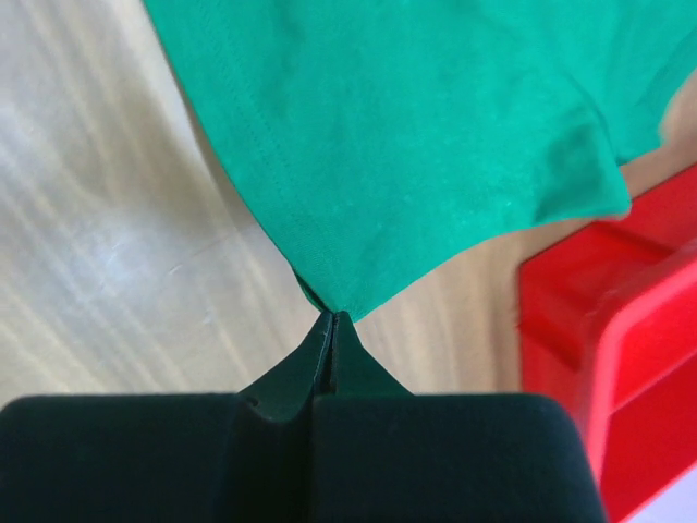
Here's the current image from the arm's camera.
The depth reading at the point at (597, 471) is 287 mm.
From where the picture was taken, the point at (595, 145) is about 226 mm away.
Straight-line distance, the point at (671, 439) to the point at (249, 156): 473 mm.
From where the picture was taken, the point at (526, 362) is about 316 mm away.
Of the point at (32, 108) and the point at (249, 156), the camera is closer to the point at (32, 108).
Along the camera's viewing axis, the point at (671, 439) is 408 mm out.
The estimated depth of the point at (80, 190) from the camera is 154 mm.
